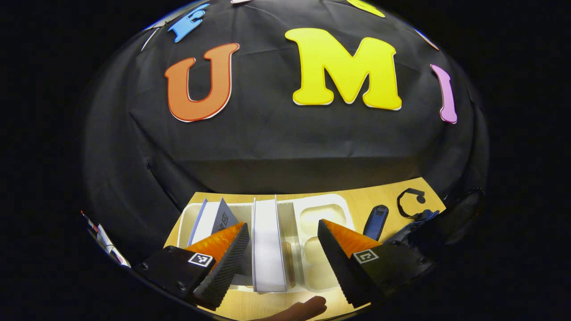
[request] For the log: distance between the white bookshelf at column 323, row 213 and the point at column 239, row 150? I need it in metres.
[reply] ~0.317 meters.
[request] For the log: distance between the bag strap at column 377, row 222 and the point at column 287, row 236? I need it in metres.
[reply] ~0.275 meters.
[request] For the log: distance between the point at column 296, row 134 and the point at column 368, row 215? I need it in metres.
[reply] ~0.371 meters.
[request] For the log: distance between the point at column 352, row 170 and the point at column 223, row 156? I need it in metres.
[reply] ~0.430 meters.
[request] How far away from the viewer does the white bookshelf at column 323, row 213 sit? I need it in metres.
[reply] ~0.242 meters.
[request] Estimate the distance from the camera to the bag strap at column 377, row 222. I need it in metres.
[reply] ~0.325 meters.
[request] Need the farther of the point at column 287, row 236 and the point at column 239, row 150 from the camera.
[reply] The point at column 239, row 150.
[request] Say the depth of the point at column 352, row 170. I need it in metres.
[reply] ~0.436 meters.
